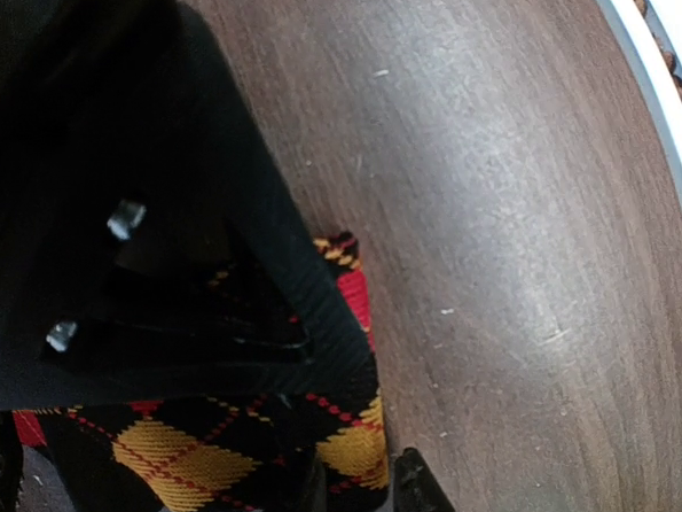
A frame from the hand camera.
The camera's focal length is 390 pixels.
Work out how far pixel x=545, y=84 is from the camera's viewpoint.
a: 0.089 metres
b: 0.057 metres
c: 0.037 metres
a
In this picture, how far from the camera is pixel x=355, y=418?
a: 0.300 metres
b: 0.090 metres
c: 0.165 metres
b
Need to know if pixel x=218, y=336 is further from the camera than pixel x=519, y=493.
a: Yes
b: No
b
For the log: distance between pixel x=545, y=84 and pixel x=572, y=100?
0.009 metres.
Please verify whether the lens is less than 0.04 metres from pixel x=572, y=100.
a: No
b: Yes
a
What's the as-the-crow-flies distance from pixel x=469, y=124 to pixel x=244, y=66?
a: 0.032 metres
b: 0.063 metres
b
